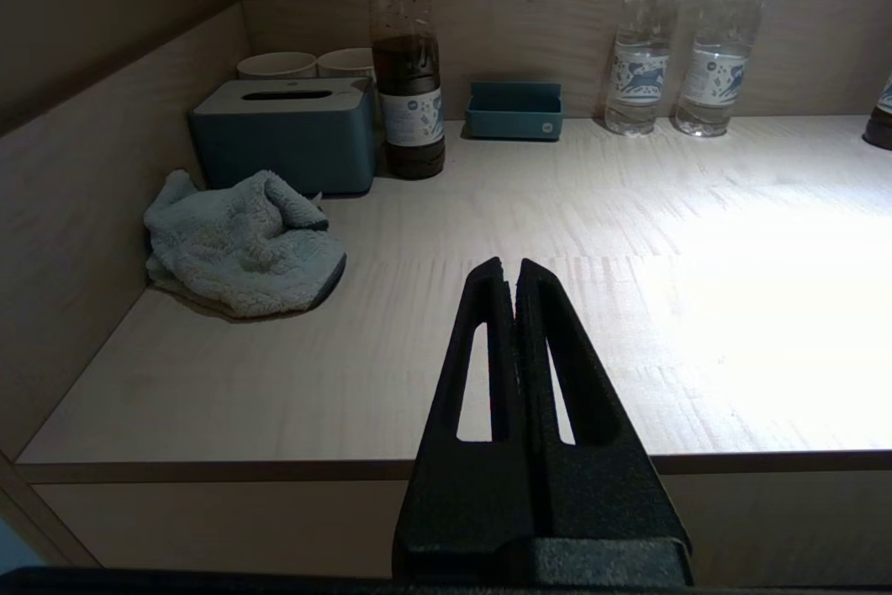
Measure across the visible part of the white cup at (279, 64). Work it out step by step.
Actual size ≈ 8.6 cm
Edge pixels: (236, 67), (315, 63)
Size in the image = √((315 - 236)² + (67 - 63)²) = 79 px
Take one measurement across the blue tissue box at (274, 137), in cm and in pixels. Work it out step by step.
Actual size ≈ 16.7 cm
Edge pixels: (194, 138), (373, 136)
Size in the image = √((373 - 194)² + (138 - 136)²) = 179 px
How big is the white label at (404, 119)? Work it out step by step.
Actual size ≈ 5.9 cm
Edge pixels: (383, 121), (442, 116)
Size in the image = √((442 - 383)² + (121 - 116)²) = 59 px
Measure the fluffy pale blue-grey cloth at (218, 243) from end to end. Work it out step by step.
Actual size ≈ 14.7 cm
Edge pixels: (150, 243), (340, 244)
Size in the image = √((340 - 150)² + (244 - 243)²) = 190 px
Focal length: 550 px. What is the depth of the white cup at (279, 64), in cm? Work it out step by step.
Distance = focal length · actual size / size in the image = 550 · 8.6 / 79 = 59.9 cm
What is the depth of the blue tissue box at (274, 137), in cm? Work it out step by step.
Distance = focal length · actual size / size in the image = 550 · 16.7 / 179 = 51.3 cm
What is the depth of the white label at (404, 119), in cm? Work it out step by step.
Distance = focal length · actual size / size in the image = 550 · 5.9 / 59 = 55.0 cm
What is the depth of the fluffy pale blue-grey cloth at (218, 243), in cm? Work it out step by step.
Distance = focal length · actual size / size in the image = 550 · 14.7 / 190 = 42.6 cm
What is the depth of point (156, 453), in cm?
31.7
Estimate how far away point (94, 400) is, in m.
0.349
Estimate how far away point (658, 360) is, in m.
0.367
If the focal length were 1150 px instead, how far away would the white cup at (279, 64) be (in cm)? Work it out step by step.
Distance = focal length · actual size / size in the image = 1150 · 8.6 / 79 = 125.2 cm
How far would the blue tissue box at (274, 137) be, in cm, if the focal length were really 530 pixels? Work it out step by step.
Distance = focal length · actual size / size in the image = 530 · 16.7 / 179 = 49.4 cm
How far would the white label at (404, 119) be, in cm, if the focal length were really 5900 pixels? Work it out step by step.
Distance = focal length · actual size / size in the image = 5900 · 5.9 / 59 = 590.0 cm
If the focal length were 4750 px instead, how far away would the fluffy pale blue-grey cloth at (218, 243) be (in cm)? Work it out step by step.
Distance = focal length · actual size / size in the image = 4750 · 14.7 / 190 = 367.5 cm
